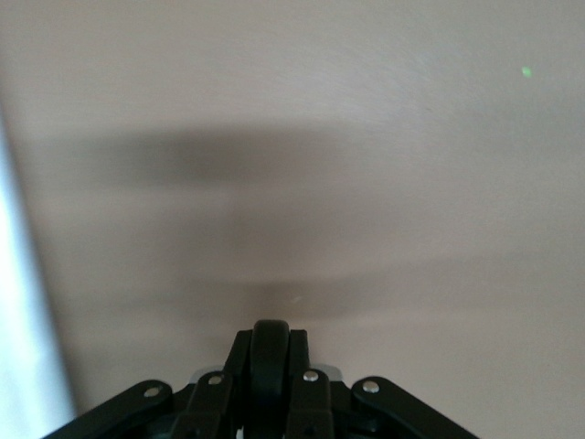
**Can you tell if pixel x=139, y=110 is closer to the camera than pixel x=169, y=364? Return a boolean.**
True

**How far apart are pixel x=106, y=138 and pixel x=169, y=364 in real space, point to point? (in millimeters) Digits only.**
149

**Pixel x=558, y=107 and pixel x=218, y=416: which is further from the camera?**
pixel x=558, y=107

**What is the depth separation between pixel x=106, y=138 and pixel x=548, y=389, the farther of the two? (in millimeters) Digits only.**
37

